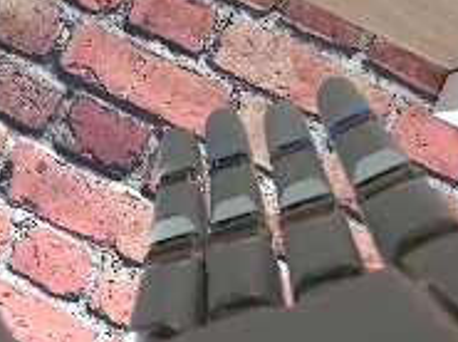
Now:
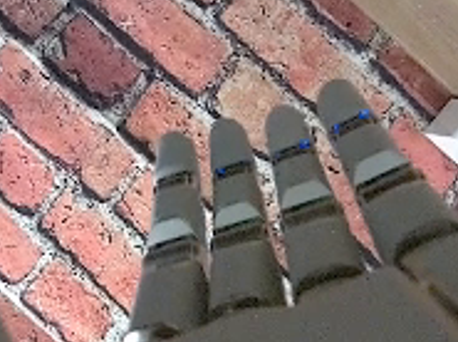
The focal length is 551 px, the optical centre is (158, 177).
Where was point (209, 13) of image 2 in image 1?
[201, 61]
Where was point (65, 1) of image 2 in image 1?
[64, 87]
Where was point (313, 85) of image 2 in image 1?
[314, 98]
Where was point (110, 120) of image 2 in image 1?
[132, 186]
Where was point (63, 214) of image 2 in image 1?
[108, 290]
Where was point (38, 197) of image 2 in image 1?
[80, 280]
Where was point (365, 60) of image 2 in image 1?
[357, 63]
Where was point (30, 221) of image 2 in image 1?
[78, 306]
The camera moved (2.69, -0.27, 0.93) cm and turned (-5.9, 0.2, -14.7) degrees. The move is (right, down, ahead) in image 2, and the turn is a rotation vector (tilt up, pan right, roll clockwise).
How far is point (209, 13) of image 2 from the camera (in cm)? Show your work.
Match in image 1: (201, 61)
Lens distortion: small, but non-square pixels can throw off triangulation
Depth by eye ≈ 55.6 cm
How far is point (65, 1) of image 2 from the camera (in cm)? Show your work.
Match in image 1: (64, 87)
Lens distortion: small, but non-square pixels can throw off triangulation
Depth by eye ≈ 56.5 cm
